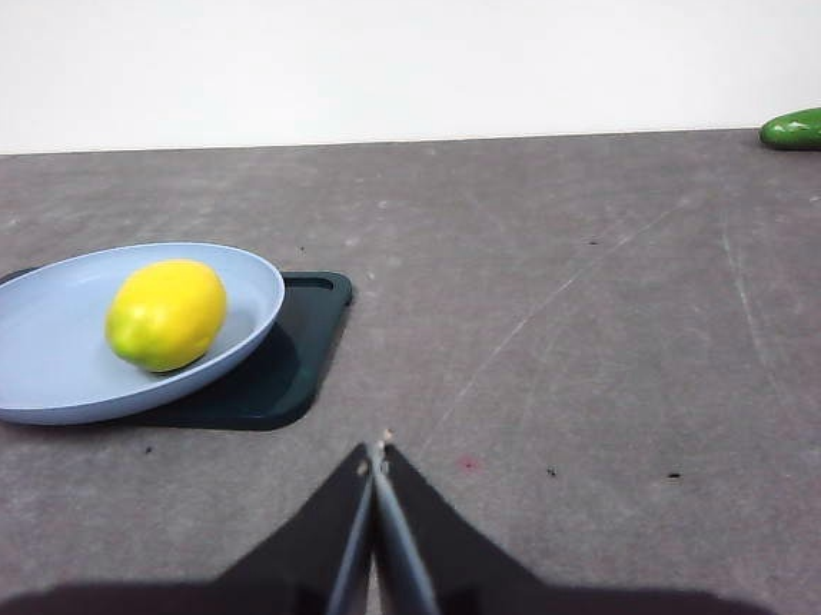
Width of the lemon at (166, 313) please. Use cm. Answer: About 6 cm across.
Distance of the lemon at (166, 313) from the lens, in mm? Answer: About 339 mm.
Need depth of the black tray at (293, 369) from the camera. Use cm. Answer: Maybe 37 cm.
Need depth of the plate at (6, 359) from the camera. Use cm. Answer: About 38 cm.
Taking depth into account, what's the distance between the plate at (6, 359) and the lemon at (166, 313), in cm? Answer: ~12 cm
